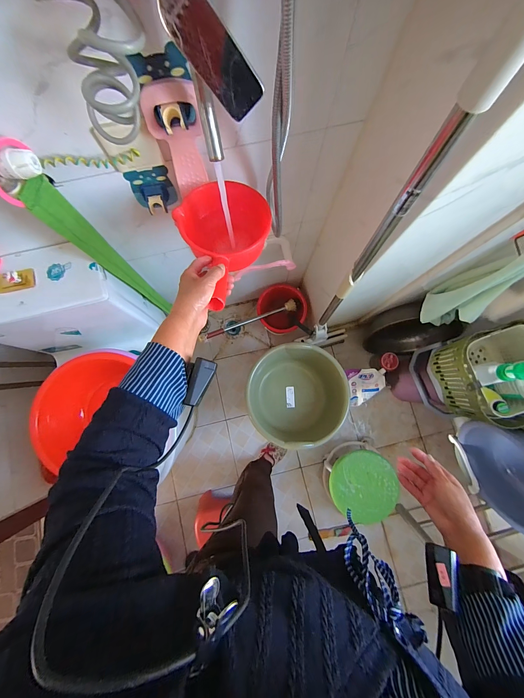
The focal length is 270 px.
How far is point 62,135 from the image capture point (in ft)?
1.37

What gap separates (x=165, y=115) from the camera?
1.271 feet

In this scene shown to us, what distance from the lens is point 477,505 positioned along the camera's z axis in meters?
1.21

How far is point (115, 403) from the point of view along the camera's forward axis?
0.32 meters

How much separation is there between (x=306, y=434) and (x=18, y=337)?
96.9cm

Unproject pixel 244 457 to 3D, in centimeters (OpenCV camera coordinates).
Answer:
(-8.3, 50.7, 125.5)

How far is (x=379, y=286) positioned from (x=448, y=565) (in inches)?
34.80

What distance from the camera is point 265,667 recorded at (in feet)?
0.59

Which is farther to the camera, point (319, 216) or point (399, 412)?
point (399, 412)

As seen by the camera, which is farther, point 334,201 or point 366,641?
point 334,201

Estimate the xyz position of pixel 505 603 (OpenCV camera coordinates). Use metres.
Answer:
(0.299, 0.314, 0.331)

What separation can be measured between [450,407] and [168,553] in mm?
1261

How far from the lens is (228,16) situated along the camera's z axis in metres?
0.33

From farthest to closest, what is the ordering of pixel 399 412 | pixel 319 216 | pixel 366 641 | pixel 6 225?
pixel 399 412 → pixel 319 216 → pixel 6 225 → pixel 366 641

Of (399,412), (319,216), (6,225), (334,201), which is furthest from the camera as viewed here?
(399,412)

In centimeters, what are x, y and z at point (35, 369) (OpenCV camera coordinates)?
(-98.5, 9.0, 116.8)

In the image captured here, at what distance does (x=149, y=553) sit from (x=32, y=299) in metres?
0.65

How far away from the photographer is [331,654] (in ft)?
0.67

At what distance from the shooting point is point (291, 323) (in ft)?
4.23

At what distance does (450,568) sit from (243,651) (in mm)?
343

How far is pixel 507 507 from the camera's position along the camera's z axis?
87.7cm

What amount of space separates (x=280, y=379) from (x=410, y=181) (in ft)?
2.55
